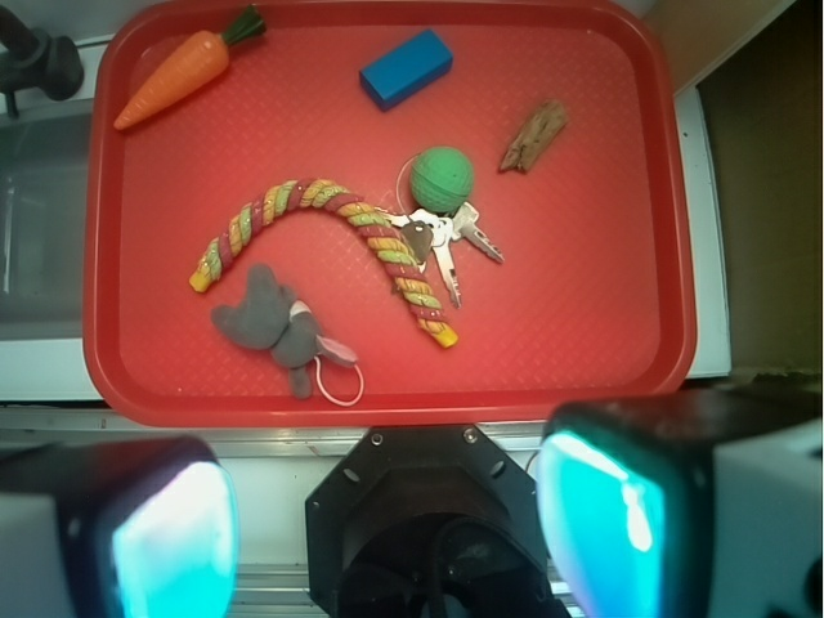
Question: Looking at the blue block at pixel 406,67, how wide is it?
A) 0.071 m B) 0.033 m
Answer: B)

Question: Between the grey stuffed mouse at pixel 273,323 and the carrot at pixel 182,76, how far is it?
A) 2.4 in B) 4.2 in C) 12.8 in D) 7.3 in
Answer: D)

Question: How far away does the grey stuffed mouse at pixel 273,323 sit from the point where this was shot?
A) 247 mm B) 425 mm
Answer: A)

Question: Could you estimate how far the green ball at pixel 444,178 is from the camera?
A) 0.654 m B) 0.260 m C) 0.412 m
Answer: B)

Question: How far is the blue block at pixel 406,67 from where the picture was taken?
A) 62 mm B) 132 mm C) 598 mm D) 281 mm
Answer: D)

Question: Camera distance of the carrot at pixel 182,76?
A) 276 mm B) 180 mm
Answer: A)

